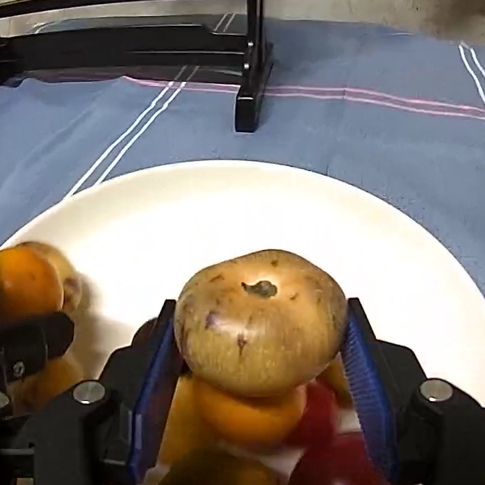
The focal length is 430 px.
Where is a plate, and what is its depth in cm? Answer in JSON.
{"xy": [137, 233], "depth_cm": 23.7}
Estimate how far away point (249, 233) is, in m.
0.239
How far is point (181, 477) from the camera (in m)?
0.117
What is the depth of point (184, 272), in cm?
22.3
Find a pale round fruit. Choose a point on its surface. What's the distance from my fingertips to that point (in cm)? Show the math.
Where the fingertips would meet: pixel (267, 320), depth: about 12.9 cm
Pale round fruit: pixel (260, 320), depth: about 9.6 cm
Forward = object depth - fingertip depth = 9.6 - 12.9 = -3.3 cm
Right of the fingertips: about -0.2 cm
Down from the fingertips: about -0.9 cm
Distance = sqrt(forward^2 + right^2 + down^2) = sqrt((-3.3)^2 + (-0.2)^2 + (-0.9)^2) = 3.4 cm
